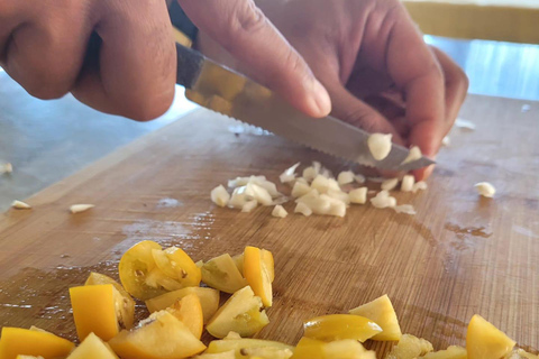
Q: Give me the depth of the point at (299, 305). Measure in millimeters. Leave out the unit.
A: 275
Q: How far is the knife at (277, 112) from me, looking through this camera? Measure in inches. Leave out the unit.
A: 14
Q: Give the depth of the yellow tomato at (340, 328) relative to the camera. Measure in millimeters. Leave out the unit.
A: 250
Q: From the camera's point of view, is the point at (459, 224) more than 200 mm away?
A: Yes
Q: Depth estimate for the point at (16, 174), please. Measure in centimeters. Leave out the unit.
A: 36
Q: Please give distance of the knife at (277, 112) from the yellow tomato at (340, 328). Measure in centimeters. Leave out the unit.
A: 13
